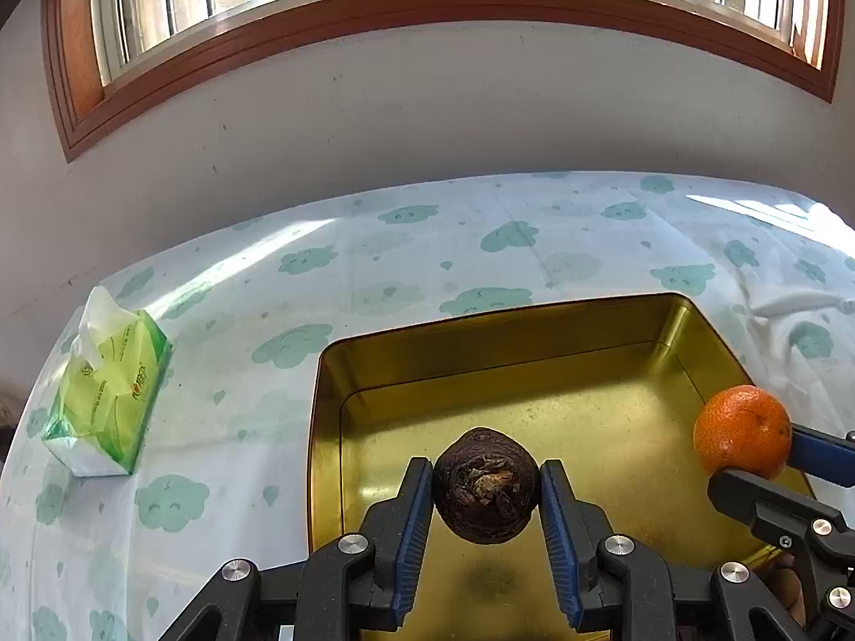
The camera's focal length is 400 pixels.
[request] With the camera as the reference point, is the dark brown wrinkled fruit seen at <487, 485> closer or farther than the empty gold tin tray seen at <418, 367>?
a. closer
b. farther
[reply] a.
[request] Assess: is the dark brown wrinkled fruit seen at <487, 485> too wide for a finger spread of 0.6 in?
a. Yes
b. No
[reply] a.
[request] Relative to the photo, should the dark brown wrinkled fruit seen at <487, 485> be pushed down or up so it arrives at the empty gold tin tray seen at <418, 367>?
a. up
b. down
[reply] a.
